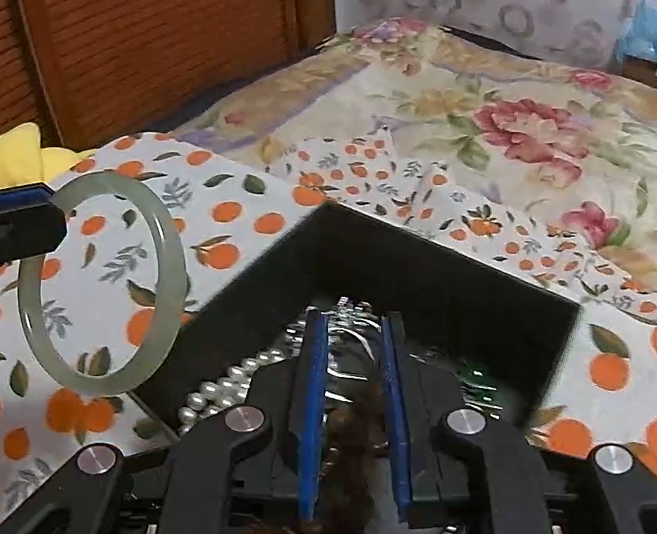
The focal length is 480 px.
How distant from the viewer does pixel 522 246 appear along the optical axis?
0.637 meters

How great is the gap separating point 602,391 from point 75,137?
3.079 feet

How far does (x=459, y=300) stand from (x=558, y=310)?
0.046m

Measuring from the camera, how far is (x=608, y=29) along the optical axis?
4.816 feet

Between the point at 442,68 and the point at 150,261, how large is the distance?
1059mm

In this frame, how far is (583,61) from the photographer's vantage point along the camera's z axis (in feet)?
5.286

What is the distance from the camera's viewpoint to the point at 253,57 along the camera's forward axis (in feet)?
3.747

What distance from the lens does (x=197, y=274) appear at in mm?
282

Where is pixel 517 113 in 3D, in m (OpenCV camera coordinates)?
(0.416, -0.333, 0.958)

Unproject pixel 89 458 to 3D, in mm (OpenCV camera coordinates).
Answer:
(-40, 33, 69)

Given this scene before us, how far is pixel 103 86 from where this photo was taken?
2.718 feet

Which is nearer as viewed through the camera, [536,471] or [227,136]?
[536,471]

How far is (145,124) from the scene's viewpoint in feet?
3.084

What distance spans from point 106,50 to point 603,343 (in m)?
0.939

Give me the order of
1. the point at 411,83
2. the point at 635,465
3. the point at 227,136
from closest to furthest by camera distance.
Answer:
the point at 635,465 < the point at 227,136 < the point at 411,83

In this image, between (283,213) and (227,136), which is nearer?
(283,213)

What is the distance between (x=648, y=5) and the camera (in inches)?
51.36

